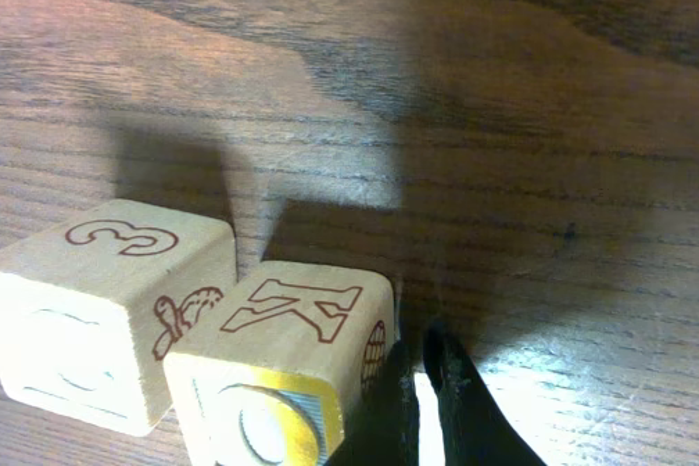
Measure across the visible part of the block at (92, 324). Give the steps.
Real size ≈ 4.2 cm
Endpoints: (70, 415), (124, 199)
Size in the image = sqrt((124 - 70)^2 + (415 - 199)^2) = 223 px
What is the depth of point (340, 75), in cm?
7.7
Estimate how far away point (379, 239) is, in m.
0.088
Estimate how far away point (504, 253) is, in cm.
8.4
